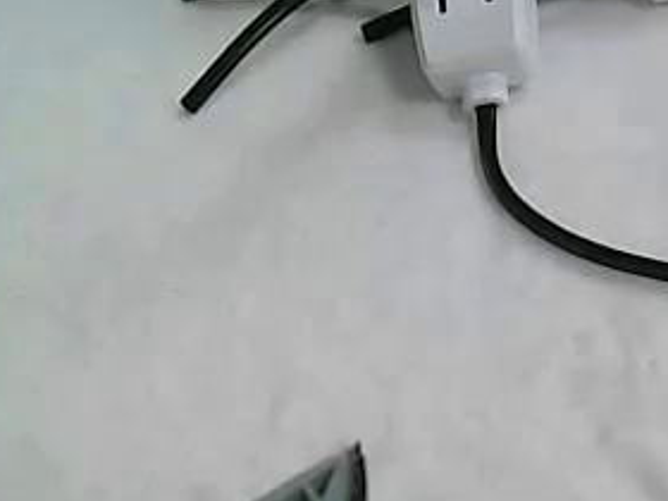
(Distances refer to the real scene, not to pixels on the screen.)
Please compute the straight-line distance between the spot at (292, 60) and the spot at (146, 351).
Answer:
~10.2 cm
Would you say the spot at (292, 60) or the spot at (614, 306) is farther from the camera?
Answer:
The spot at (292, 60)
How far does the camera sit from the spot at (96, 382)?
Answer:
~25.0 cm
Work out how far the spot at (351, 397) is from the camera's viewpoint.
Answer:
~23.0 cm
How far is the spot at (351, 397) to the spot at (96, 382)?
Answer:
~6.1 cm
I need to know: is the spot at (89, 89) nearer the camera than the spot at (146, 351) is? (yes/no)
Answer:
No
